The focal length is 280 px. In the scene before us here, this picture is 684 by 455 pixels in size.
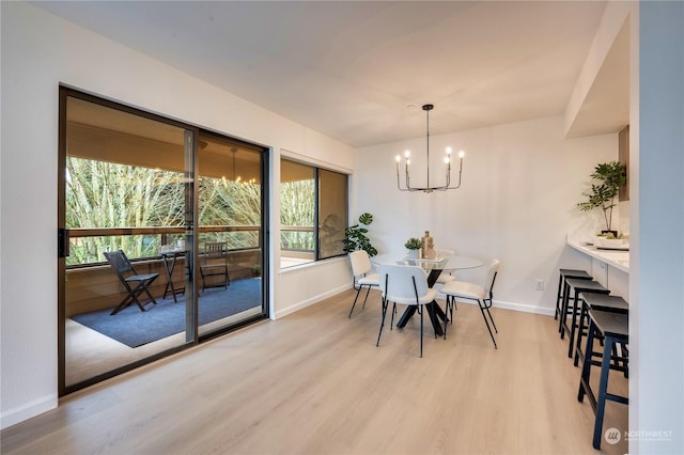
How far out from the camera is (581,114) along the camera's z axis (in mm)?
2795

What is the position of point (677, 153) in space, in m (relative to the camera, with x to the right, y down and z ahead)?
(1.42, -0.32, 1.20)

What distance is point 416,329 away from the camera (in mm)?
3262

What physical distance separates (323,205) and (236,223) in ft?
5.68

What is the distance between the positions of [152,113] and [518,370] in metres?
3.78

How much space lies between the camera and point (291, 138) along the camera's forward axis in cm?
382

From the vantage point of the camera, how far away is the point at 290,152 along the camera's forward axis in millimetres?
3818

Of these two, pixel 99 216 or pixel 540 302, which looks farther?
pixel 540 302

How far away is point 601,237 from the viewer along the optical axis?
9.98ft

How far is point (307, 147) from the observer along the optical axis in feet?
13.5

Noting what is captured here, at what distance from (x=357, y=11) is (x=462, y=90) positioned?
1576 millimetres

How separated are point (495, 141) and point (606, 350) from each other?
3197 millimetres

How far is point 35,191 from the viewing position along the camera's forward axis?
5.90 feet

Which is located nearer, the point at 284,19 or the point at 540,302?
the point at 284,19

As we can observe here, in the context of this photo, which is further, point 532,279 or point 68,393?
point 532,279

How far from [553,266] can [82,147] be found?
16.7ft

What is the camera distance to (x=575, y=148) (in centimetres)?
355

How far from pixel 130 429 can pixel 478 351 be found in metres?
2.74

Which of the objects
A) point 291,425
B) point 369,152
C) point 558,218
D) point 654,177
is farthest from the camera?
point 369,152

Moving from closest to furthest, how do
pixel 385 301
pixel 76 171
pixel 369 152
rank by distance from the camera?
pixel 76 171 → pixel 385 301 → pixel 369 152

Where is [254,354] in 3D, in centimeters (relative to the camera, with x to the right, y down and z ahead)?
(-82, 119, 264)

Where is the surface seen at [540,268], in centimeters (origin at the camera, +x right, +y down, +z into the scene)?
(265, 55, 376)

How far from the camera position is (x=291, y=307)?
12.5ft
